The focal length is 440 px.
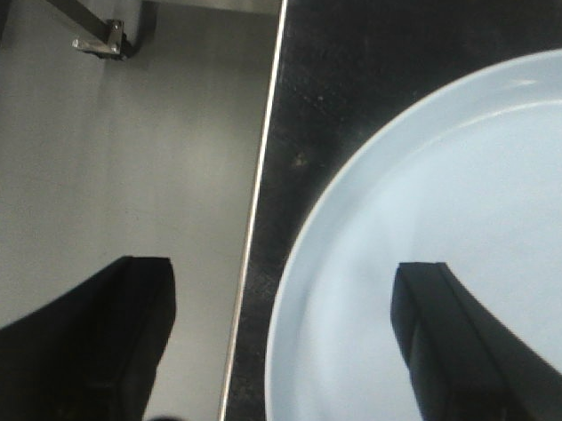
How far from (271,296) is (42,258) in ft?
3.344

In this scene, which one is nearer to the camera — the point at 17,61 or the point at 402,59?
the point at 402,59

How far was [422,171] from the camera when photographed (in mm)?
141

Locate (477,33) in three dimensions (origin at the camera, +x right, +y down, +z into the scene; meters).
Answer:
(0.065, -0.059, 0.147)

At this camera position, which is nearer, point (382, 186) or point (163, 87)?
point (382, 186)

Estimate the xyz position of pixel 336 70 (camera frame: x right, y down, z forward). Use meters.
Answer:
(0.019, -0.048, 0.150)

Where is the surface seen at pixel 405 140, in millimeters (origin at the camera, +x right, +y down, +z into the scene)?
(38, -21, 134)

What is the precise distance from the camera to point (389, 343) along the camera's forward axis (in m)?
0.144

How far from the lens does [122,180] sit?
39.36 inches

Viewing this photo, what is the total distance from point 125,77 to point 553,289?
3.355 ft

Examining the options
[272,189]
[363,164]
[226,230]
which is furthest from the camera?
[226,230]

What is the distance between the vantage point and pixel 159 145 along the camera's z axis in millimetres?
994

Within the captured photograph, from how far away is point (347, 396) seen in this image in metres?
0.144

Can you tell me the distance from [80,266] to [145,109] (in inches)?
15.13

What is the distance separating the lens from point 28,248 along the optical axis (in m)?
1.014

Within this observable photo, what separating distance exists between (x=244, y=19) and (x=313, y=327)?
0.965 metres

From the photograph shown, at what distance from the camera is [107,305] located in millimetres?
98

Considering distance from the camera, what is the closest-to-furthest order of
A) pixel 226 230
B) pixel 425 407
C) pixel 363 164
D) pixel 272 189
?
1. pixel 425 407
2. pixel 363 164
3. pixel 272 189
4. pixel 226 230

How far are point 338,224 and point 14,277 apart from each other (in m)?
1.088

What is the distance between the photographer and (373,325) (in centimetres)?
14.4

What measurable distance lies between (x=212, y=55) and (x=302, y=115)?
90.9 cm

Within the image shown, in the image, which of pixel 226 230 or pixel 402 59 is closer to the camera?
pixel 402 59

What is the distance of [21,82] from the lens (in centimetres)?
102.4
